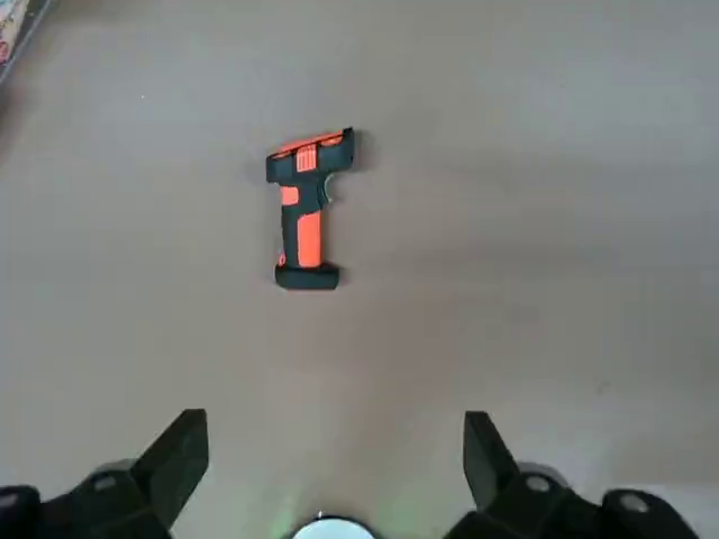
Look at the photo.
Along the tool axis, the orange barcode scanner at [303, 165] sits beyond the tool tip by 34 cm.
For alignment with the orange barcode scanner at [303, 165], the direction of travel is left.
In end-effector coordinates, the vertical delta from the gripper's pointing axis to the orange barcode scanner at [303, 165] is 13 cm up.
